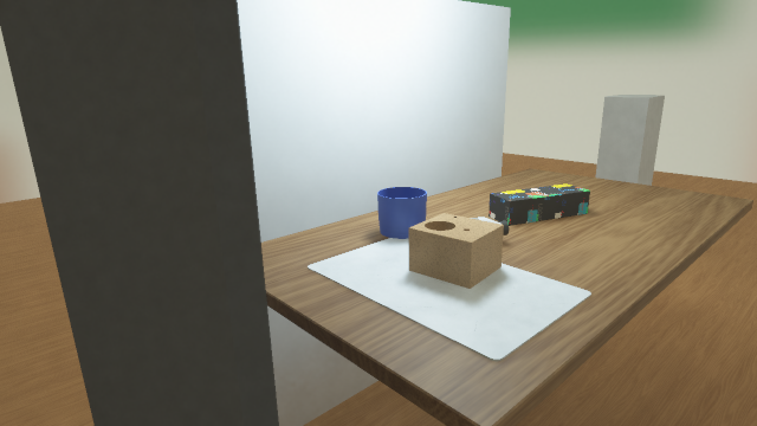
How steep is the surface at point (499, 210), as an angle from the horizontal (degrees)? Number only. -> 90
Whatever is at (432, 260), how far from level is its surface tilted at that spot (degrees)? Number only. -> 90
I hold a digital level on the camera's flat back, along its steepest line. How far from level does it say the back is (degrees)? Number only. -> 74
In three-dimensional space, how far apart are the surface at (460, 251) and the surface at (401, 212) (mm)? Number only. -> 244
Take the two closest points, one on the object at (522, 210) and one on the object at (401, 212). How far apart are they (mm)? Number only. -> 186
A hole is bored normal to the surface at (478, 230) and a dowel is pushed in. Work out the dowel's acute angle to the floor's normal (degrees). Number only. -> 1
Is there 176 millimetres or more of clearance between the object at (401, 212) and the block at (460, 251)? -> no
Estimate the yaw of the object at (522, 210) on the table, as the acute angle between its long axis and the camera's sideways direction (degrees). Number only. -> 21
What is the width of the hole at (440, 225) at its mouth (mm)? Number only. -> 54
